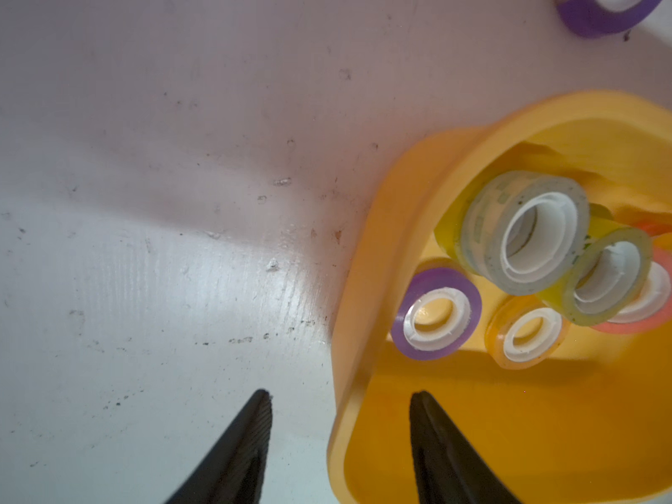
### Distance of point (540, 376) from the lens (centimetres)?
Close to 20.8 cm.

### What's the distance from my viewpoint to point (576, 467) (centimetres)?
It's 16.7 cm away.

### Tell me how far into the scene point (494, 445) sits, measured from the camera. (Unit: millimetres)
It's roughly 166 mm from the lens.

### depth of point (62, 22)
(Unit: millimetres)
It's roughly 91 mm from the lens.

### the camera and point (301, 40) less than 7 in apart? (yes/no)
Yes

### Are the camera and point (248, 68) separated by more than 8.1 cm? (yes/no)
Yes

